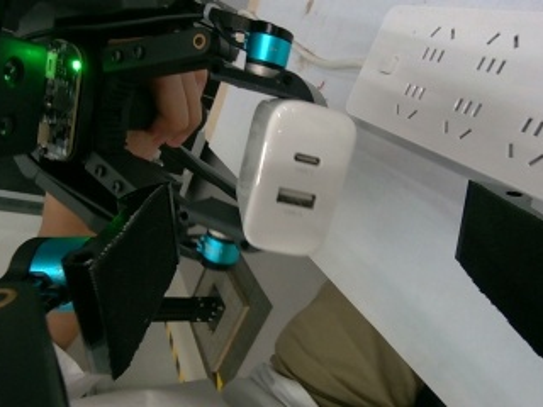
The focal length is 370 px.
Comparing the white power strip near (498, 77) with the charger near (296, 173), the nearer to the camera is the charger.
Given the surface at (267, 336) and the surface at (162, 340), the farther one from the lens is the surface at (162, 340).
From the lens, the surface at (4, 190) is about 215.3cm away.
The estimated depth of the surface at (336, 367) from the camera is 45.5cm.
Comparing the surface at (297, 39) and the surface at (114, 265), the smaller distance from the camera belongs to the surface at (114, 265).
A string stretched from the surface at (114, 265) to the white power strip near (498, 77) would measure 21.5cm.
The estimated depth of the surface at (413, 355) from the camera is 24.1cm.
